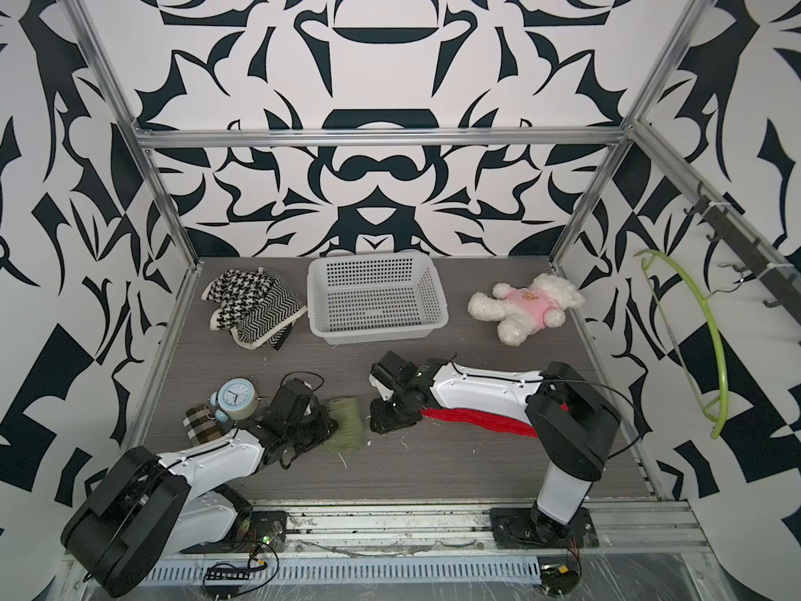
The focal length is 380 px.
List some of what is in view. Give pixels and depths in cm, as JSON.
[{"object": "white plastic basket", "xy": [354, 297], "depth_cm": 112.0}, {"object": "green clothes hanger", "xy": [706, 409], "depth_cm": 68.6}, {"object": "black white houndstooth scarf", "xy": [256, 306], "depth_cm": 96.7}, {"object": "white slotted cable duct", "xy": [191, 572], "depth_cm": 71.4}, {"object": "white teddy bear pink shirt", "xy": [520, 312], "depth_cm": 100.6}]
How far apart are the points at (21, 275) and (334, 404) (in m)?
0.618
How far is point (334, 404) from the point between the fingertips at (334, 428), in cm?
6.4
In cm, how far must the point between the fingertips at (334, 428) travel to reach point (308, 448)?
10.0
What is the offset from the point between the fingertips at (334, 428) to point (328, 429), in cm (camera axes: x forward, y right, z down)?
-10.5, -0.6, -3.4
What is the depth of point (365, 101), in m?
0.887
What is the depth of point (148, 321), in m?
1.035
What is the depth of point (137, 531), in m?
0.417
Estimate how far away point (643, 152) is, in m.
0.863
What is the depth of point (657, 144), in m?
0.835
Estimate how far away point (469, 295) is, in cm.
102.1
